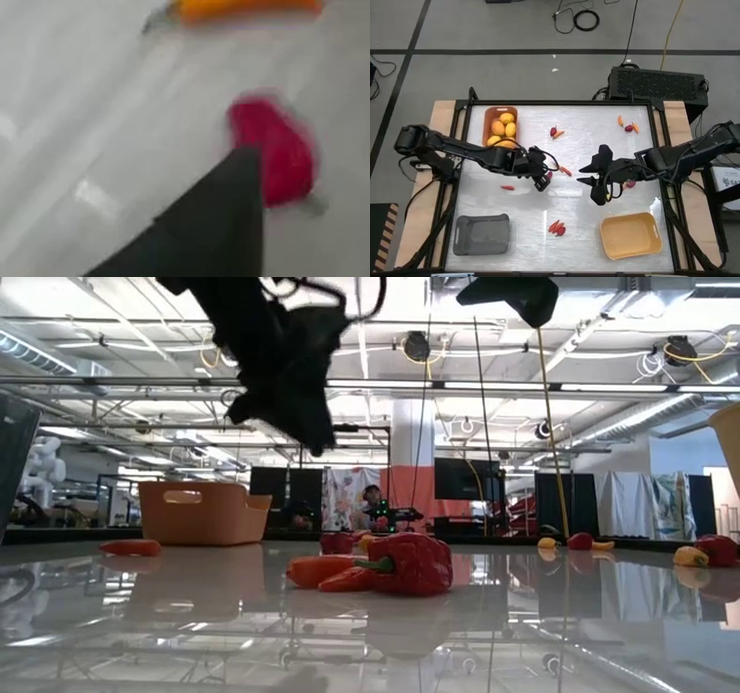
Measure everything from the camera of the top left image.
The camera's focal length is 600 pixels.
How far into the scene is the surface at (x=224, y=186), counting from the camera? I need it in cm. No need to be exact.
About 9 centimetres from the camera.

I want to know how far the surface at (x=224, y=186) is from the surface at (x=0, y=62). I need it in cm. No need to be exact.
Approximately 14 centimetres.

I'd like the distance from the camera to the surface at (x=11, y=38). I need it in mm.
Roughly 210 millimetres.

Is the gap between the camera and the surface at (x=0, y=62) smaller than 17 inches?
Yes

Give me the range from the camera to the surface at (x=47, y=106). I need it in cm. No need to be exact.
The depth is 21 centimetres.

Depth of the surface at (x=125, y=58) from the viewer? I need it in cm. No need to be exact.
Roughly 21 centimetres from the viewpoint.

